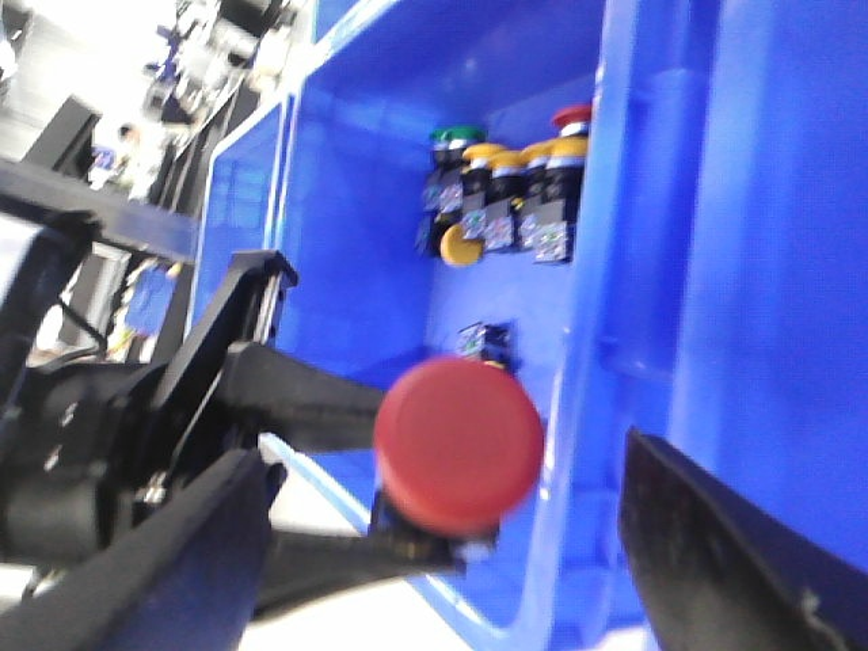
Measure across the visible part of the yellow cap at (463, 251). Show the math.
Real size: about 3.7 cm
Edge pixels: (444, 236), (475, 261)
Size in pixels = sqrt((475 - 444)^2 + (261 - 236)^2) = 40 px
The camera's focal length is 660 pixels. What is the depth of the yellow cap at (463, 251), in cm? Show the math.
Distance from the camera = focal length * real size / size in pixels = 660 * 3.7 / 40 = 61.0 cm
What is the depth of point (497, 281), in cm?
57.0
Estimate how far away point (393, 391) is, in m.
0.154
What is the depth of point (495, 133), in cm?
60.2
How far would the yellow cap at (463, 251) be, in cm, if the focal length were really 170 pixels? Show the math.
Distance from the camera = focal length * real size / size in pixels = 170 * 3.7 / 40 = 15.7 cm
